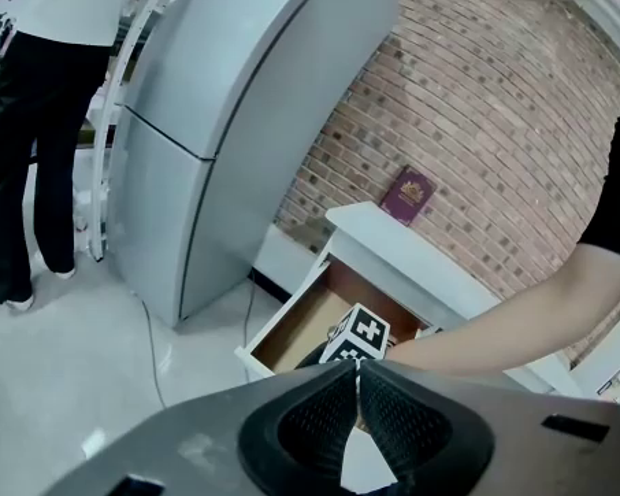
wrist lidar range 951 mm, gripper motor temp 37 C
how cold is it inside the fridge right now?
Can't tell from a photo

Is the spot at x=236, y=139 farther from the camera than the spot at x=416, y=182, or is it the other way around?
The spot at x=416, y=182 is further.

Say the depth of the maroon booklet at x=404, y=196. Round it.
I'd estimate 79 cm.

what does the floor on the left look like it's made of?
Glossy tile or similar

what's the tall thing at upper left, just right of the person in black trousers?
A grey refrigerator

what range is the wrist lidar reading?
951 mm

